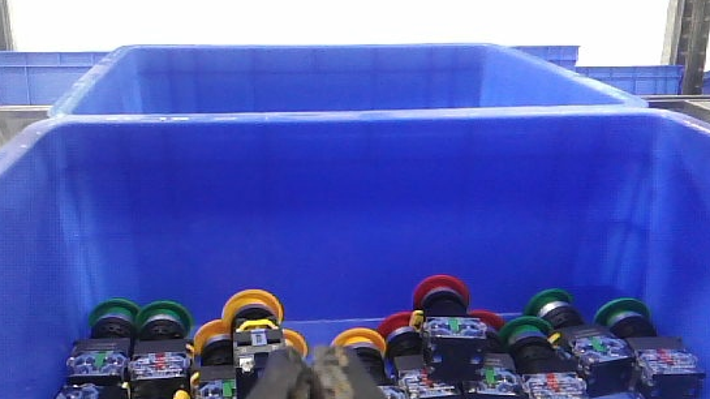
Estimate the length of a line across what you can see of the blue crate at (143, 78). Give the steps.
Physical size: about 43.3 cm
Edges: (78, 81), (572, 73)
Apparent size = sqrt((572 - 78)^2 + (81 - 73)^2) = 494 px
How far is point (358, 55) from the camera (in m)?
0.729
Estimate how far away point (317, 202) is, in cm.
44.3
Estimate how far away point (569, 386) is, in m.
0.381
